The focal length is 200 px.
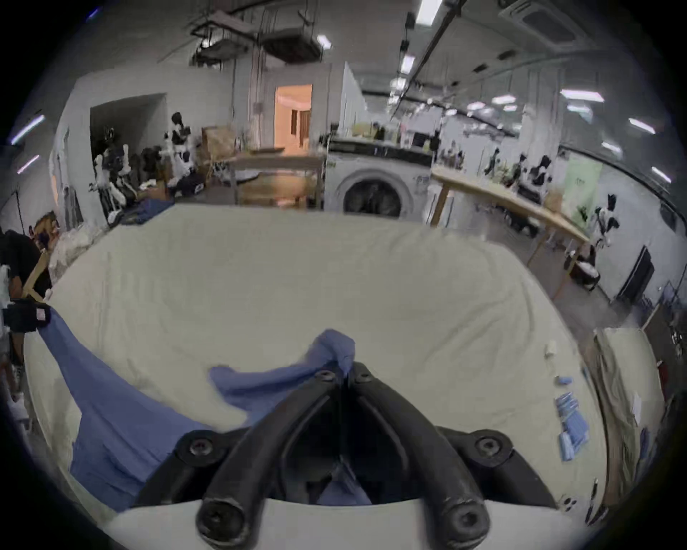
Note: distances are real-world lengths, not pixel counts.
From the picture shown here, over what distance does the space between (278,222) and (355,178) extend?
1.991ft

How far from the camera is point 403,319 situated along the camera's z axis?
367 mm

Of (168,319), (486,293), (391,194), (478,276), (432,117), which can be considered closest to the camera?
(168,319)

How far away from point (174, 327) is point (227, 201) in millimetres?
2781

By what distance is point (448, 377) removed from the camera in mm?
275

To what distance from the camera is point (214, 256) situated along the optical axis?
480 millimetres

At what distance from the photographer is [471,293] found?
0.44 metres

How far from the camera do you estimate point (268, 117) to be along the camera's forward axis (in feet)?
14.95

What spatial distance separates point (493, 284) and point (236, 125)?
6538 millimetres

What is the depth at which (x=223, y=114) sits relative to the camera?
374.4cm

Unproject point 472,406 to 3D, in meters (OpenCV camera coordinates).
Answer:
(0.201, 0.205, 0.231)

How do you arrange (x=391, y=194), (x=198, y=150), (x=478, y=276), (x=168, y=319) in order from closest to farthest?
(x=168, y=319)
(x=478, y=276)
(x=391, y=194)
(x=198, y=150)

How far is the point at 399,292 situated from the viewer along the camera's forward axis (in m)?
0.42

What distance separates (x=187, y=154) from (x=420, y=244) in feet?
13.16

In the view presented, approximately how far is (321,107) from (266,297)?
20.194ft

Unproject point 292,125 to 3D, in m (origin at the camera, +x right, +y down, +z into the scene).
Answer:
(-1.585, -4.637, 5.068)

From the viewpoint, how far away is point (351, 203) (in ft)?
3.88

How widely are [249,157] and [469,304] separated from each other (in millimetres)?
1457

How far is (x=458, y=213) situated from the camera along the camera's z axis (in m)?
2.99

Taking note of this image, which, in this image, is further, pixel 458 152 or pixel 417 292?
pixel 458 152

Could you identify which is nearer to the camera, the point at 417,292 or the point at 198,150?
the point at 417,292

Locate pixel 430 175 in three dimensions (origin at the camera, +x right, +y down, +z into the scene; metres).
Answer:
(0.489, -0.556, 0.989)

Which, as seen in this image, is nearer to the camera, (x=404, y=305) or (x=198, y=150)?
(x=404, y=305)
